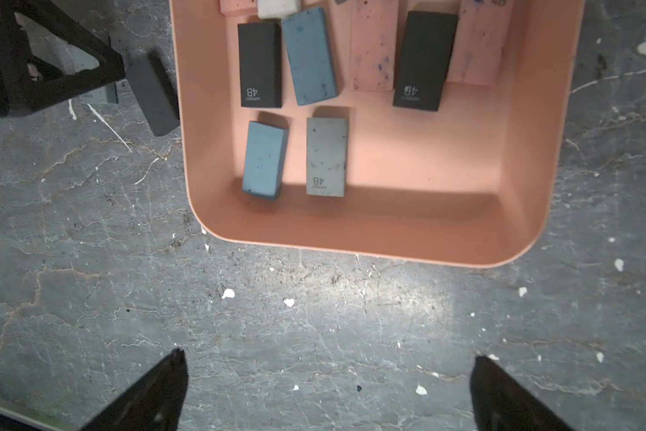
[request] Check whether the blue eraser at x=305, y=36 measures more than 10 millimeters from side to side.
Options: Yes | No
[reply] Yes
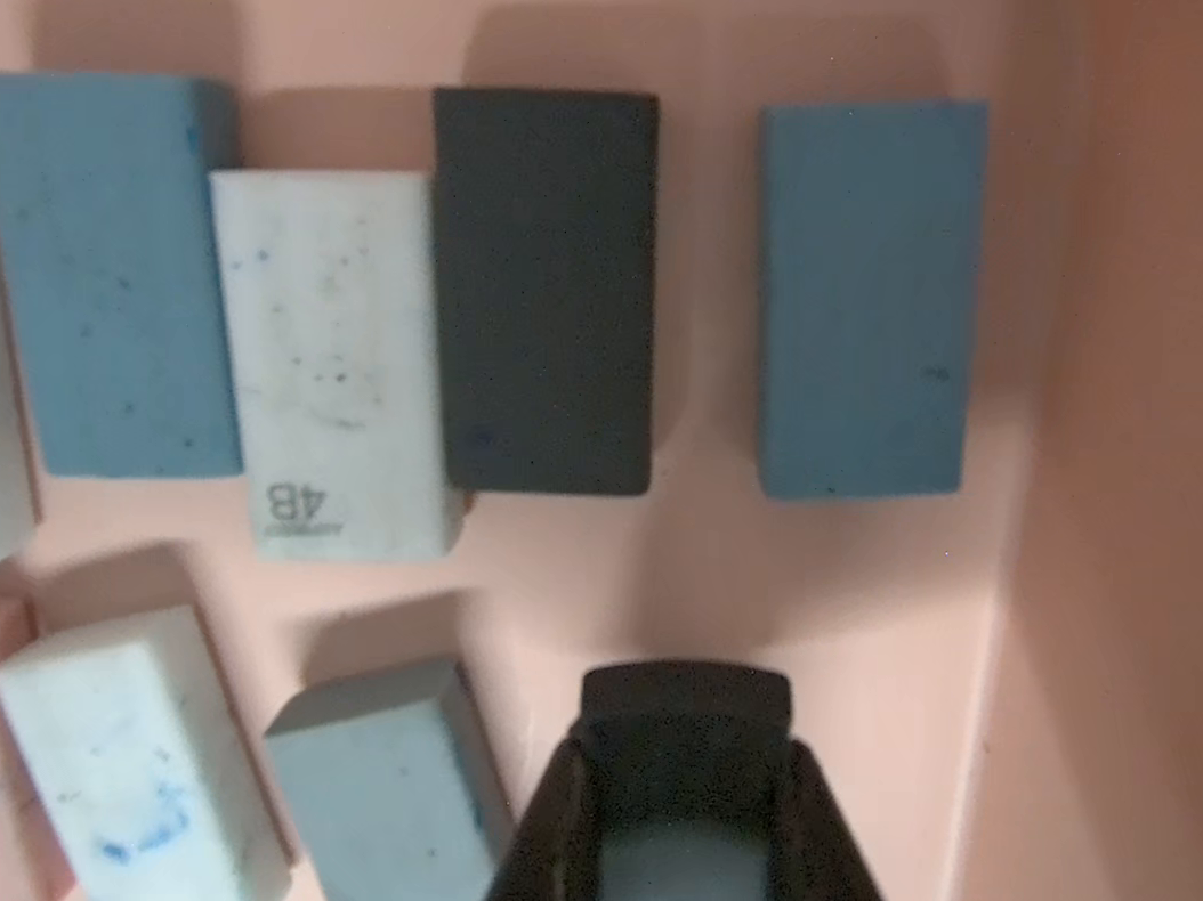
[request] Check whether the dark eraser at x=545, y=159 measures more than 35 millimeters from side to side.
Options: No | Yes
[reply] No
